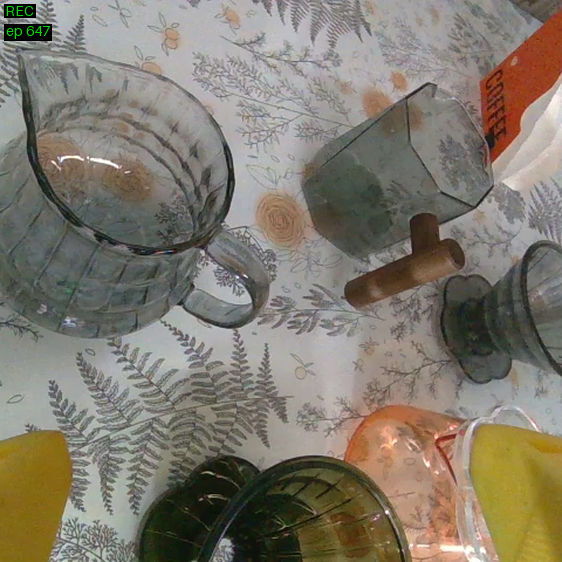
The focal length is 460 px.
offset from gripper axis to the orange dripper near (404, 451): 0.10 meters right, 0.17 meters down
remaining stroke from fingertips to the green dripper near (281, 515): 0.08 meters
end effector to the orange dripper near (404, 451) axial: 0.17 meters
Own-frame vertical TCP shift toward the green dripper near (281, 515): down
